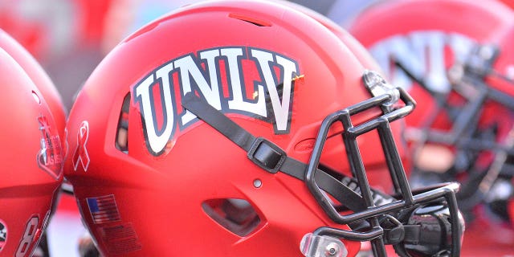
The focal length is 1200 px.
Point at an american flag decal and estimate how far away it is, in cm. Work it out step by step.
Location: (104, 209)
Endpoints: (86, 199), (120, 218)
Size in the image = sqrt((120 - 86)**2 + (218 - 199)**2) = 39 px
Physical size ~ 3.2 cm
Depth = focal length * physical size / size in the image = 1200 * 3.2 / 39 = 98.5 cm
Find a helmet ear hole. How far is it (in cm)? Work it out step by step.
Location: (233, 214)
Endpoints: (201, 203), (258, 225)
Size in the image = sqrt((258 - 201)**2 + (225 - 203)**2) = 61 px
Physical size ~ 5.6 cm
Depth = focal length * physical size / size in the image = 1200 * 5.6 / 61 = 110.2 cm
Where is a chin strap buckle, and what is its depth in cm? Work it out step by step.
Location: (267, 155)
Endpoints: (251, 144), (281, 165)
Size in the image = sqrt((281 - 251)**2 + (165 - 144)**2) = 37 px
Physical size ~ 2.9 cm
Depth = focal length * physical size / size in the image = 1200 * 2.9 / 37 = 94.1 cm
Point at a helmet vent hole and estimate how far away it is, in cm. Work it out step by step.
Location: (123, 126)
Endpoints: (121, 151), (128, 93)
Size in the image = sqrt((128 - 121)**2 + (151 - 93)**2) = 58 px
Physical size ~ 4.9 cm
Depth = focal length * physical size / size in the image = 1200 * 4.9 / 58 = 101.4 cm
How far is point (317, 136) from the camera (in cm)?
97.4
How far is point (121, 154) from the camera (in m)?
0.993
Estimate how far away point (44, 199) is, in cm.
99.5
